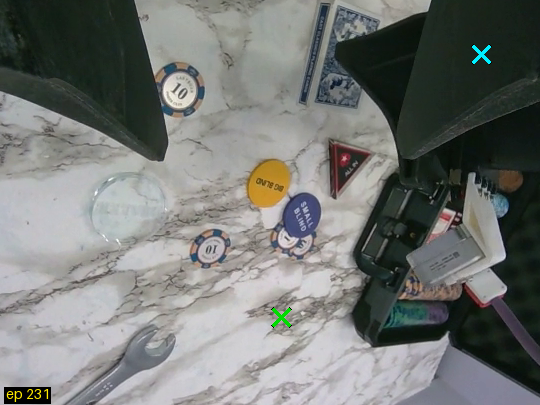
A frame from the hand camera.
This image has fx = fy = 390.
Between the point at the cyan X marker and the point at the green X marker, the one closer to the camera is the point at the cyan X marker.
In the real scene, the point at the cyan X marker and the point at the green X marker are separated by 41.6cm, point to point.
